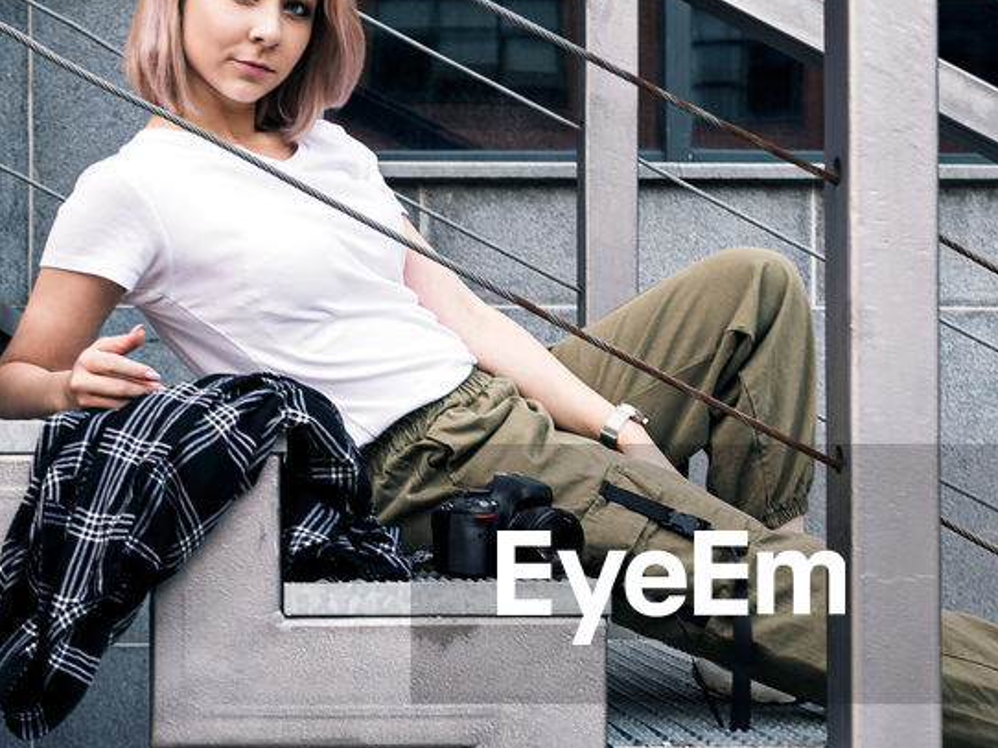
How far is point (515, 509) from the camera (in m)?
2.389
